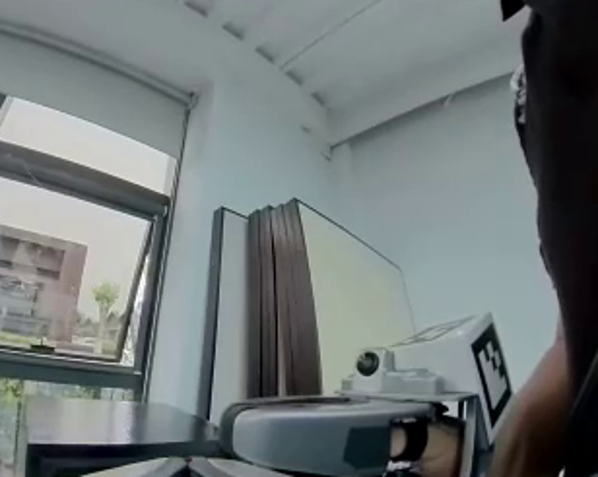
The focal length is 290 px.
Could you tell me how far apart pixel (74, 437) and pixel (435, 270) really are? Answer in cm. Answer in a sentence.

Measured in 3D, the distance from pixel (74, 437) to pixel (435, 270) is 167.4 cm.

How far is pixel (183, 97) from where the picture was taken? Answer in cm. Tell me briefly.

In camera coordinates, pixel (183, 97) has a depth of 155.9 cm.

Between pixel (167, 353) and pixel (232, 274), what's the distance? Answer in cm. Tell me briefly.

As the crow flies, pixel (167, 353) to pixel (232, 274) is 40.5 cm.

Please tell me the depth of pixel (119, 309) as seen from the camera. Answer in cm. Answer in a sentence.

In this image, the depth of pixel (119, 309) is roughly 110.1 cm.

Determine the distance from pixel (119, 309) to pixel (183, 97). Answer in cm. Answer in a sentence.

Measured point to point, pixel (119, 309) and pixel (183, 97) are 121.1 cm apart.

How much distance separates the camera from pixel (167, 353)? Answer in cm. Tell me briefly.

Pixel (167, 353) is at a depth of 98.4 cm.

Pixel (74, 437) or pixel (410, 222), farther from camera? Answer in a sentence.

In terms of distance to the camera, between pixel (74, 437) and pixel (410, 222) the larger belongs to pixel (410, 222).

